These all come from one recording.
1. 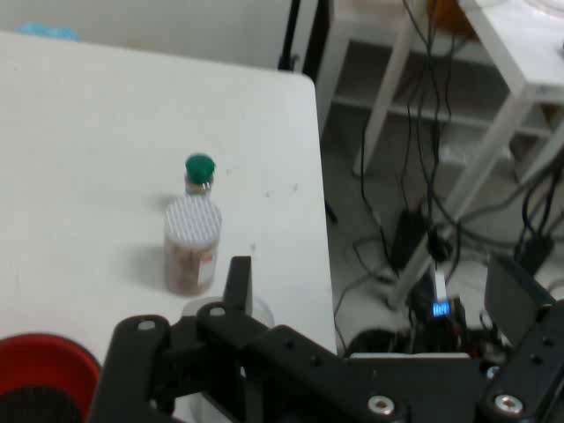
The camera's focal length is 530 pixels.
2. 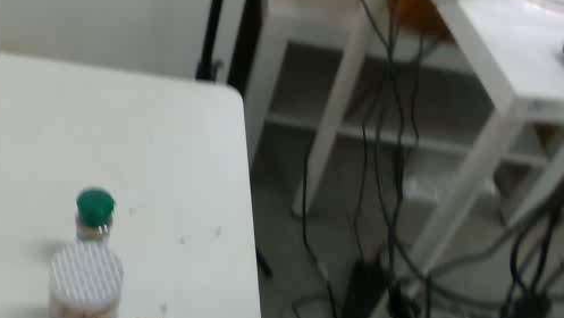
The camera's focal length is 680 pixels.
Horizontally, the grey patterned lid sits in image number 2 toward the left.
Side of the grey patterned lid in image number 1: left.
